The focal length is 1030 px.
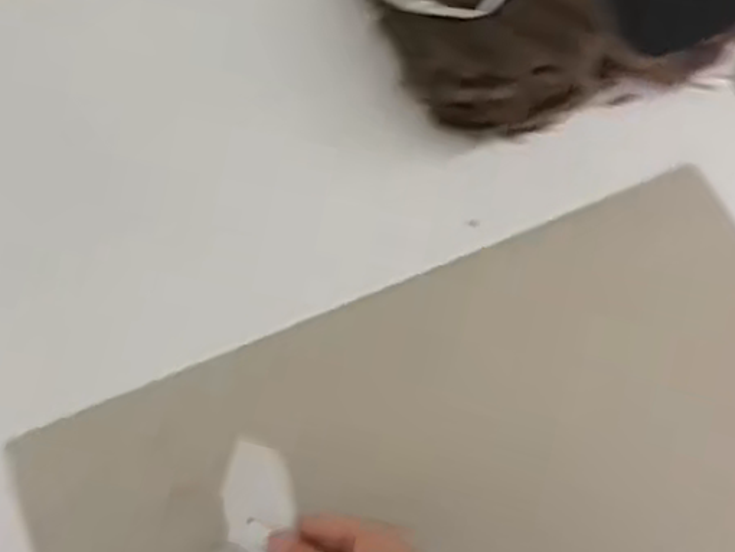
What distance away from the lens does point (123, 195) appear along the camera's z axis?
0.95 metres

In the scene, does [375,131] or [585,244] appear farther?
[375,131]

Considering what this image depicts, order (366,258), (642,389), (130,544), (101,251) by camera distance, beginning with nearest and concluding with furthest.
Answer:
(130,544) < (642,389) < (101,251) < (366,258)

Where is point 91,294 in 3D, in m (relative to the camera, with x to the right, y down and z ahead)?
(-0.256, 0.017, 0.941)

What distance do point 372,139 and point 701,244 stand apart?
0.37m

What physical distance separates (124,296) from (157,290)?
34 mm

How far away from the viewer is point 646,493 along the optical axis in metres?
0.73

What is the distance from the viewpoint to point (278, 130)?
39.85 inches

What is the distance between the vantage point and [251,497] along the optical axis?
586 mm

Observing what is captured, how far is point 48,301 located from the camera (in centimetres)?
91.8

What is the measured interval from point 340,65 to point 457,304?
35.4cm

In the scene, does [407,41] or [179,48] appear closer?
[407,41]

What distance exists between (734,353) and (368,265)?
0.40m

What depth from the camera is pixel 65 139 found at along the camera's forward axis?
907 millimetres

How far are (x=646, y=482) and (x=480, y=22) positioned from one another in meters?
0.34

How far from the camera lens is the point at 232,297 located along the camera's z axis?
1.01m

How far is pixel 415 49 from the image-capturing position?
2.457 feet

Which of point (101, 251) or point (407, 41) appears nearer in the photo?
point (407, 41)

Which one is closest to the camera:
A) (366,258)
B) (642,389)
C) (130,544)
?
(130,544)

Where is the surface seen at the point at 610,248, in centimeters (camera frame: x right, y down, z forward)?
(18.1, -2.2, 78.4)

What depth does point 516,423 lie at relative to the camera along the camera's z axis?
2.460 ft

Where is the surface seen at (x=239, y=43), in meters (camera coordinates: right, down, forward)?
(-0.125, -0.227, 0.988)

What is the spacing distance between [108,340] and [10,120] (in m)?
0.22
